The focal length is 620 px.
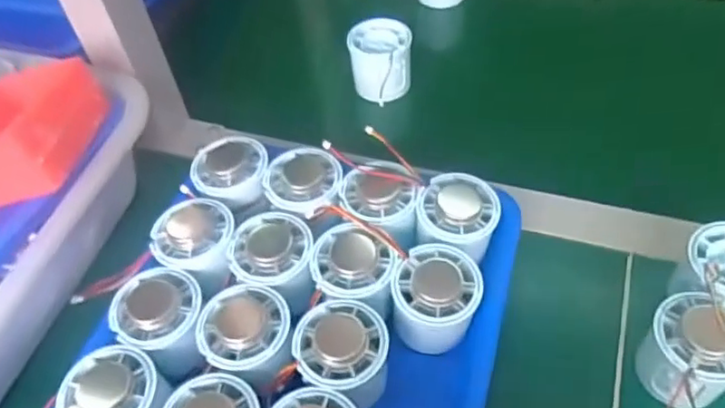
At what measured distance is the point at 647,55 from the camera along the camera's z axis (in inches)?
26.95

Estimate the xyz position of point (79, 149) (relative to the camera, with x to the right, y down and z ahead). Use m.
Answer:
(-0.185, -0.036, 0.413)

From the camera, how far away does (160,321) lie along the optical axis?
37.9 cm

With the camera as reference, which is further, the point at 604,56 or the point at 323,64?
the point at 323,64

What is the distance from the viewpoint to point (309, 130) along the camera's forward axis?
2.798ft

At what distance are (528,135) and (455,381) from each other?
453 mm

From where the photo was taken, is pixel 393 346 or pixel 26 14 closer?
pixel 393 346

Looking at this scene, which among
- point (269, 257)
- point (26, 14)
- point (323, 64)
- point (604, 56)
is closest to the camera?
point (269, 257)

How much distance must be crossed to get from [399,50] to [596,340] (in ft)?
0.93

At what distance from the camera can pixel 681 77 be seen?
68.3 centimetres

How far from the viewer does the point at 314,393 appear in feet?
1.12

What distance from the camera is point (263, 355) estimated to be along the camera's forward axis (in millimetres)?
361

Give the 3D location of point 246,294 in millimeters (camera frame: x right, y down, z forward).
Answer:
(-71, 56, 385)

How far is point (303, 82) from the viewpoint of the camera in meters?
0.83

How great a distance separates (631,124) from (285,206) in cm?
48.7

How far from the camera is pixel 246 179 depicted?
442mm

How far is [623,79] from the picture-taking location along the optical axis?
0.71m

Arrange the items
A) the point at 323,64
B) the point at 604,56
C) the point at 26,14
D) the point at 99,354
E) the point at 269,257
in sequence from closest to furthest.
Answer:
1. the point at 99,354
2. the point at 269,257
3. the point at 26,14
4. the point at 604,56
5. the point at 323,64

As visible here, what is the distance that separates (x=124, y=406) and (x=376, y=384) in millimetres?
149

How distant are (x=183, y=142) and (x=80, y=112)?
128mm

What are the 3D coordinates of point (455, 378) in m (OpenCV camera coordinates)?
(0.058, 0.108, 0.380)

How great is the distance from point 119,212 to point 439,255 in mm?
258
